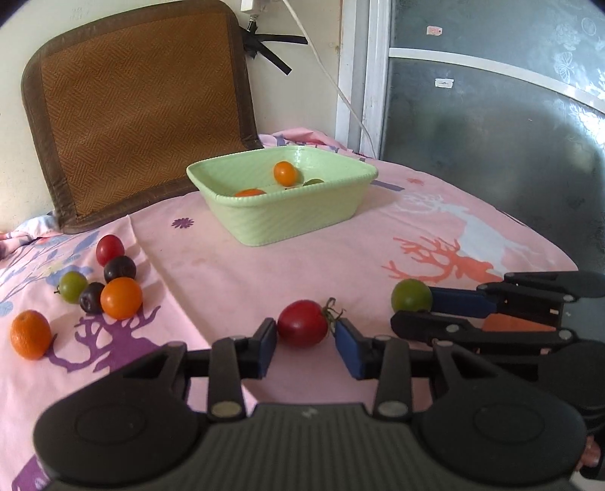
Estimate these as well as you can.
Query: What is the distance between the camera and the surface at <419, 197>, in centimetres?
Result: 36.2 centimetres.
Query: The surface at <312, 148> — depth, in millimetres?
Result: 356 millimetres.
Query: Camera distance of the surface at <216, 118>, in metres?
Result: 0.424 metres.
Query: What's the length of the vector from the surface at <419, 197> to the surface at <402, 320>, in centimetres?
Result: 25.2 centimetres.
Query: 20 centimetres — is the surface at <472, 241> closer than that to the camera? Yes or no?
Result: No.
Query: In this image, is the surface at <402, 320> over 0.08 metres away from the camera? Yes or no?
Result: Yes.
